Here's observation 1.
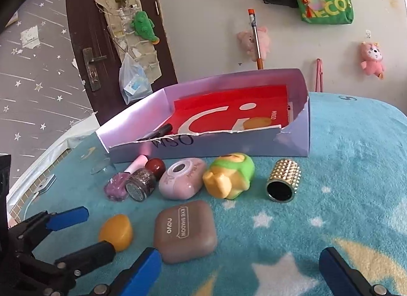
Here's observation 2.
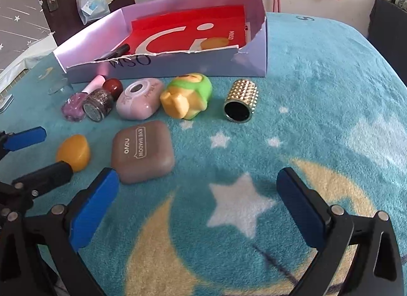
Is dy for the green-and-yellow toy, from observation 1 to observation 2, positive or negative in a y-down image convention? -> Negative
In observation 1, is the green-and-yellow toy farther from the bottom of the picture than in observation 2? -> No
